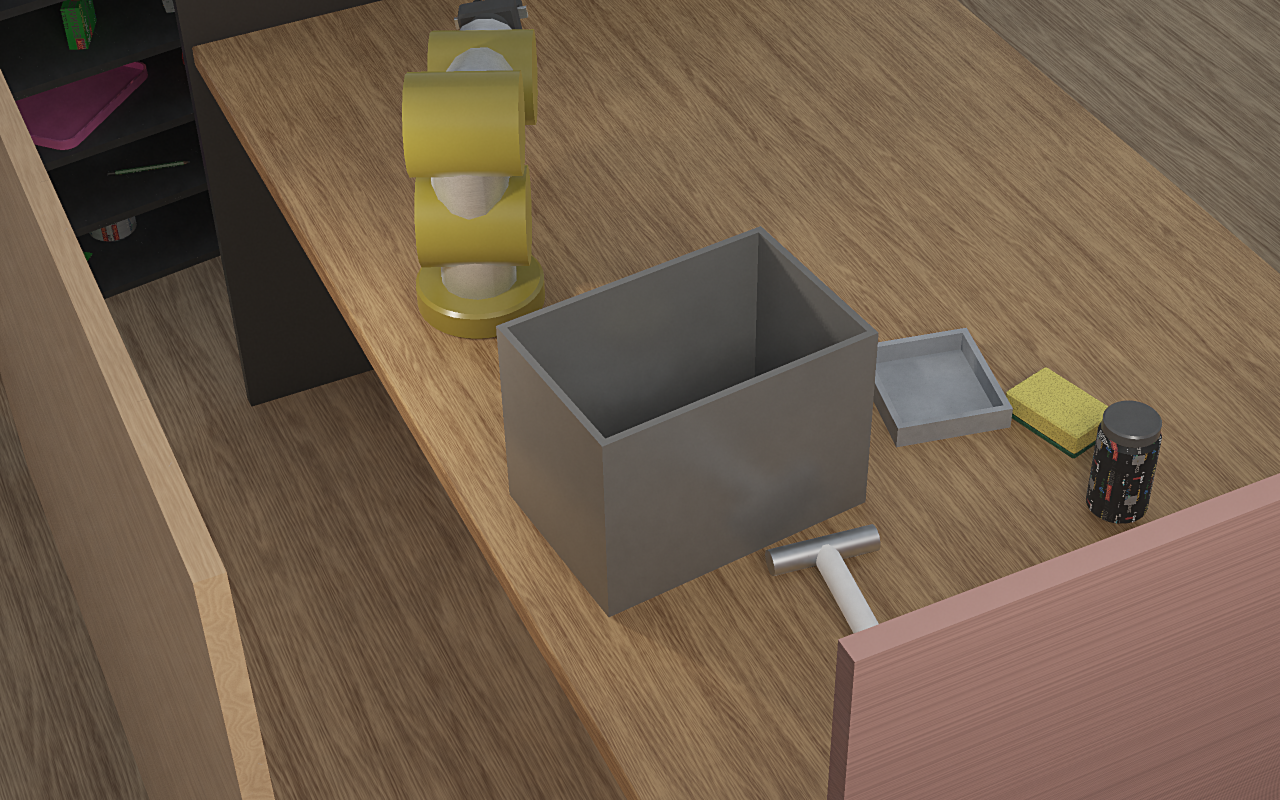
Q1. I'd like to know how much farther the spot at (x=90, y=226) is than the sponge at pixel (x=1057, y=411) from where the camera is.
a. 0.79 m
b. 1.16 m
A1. b

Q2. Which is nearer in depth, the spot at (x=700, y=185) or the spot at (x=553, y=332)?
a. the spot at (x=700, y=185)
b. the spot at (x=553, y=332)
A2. b

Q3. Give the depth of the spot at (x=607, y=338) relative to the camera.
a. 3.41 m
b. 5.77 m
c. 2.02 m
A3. c

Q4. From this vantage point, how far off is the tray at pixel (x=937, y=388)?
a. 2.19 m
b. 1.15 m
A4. a

